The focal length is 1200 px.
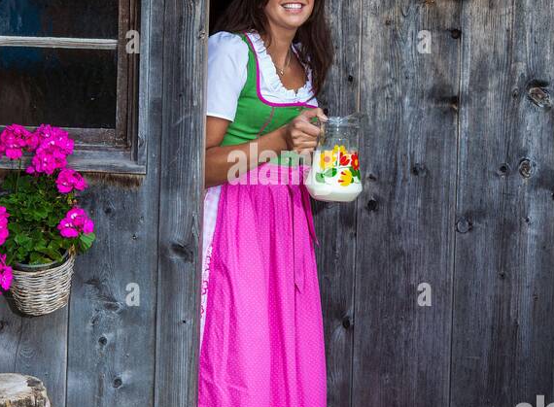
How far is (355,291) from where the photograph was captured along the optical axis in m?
4.04

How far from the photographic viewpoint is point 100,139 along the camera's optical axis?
12.0 feet

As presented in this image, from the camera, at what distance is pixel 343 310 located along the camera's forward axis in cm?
405

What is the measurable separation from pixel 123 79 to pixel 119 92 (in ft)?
0.14

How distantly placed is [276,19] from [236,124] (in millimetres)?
346

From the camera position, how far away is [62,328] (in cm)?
359

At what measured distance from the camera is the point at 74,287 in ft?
11.7

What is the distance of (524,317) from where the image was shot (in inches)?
150

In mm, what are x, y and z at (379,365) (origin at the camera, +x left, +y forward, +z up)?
(-341, 4002, -540)

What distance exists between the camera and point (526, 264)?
12.4 feet

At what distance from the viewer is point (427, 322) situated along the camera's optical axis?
3.93 meters

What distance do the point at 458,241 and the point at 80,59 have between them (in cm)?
132

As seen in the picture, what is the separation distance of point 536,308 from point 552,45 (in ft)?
2.70

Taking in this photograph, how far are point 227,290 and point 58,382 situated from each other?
22.9 inches

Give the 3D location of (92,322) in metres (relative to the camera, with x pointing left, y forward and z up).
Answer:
(0.55, 3.58, -0.36)

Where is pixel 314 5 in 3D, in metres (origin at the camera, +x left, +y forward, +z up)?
(-0.12, 3.77, 0.62)

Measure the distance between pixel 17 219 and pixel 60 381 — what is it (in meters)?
0.53

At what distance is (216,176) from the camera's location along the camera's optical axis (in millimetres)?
3652
